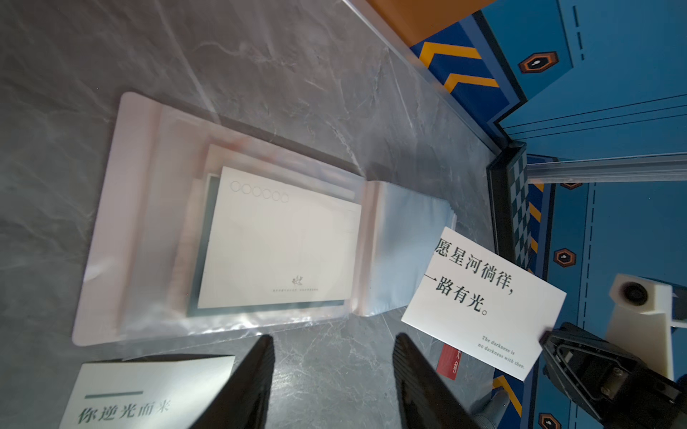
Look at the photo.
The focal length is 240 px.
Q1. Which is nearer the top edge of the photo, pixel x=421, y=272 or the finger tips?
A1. Pixel x=421, y=272.

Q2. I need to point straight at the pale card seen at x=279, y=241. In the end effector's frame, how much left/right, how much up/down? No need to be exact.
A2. 5 centimeters left, 2 centimeters down.

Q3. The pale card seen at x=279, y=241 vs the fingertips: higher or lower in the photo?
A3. Higher.

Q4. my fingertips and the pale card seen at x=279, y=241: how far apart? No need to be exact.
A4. ~12 centimeters.

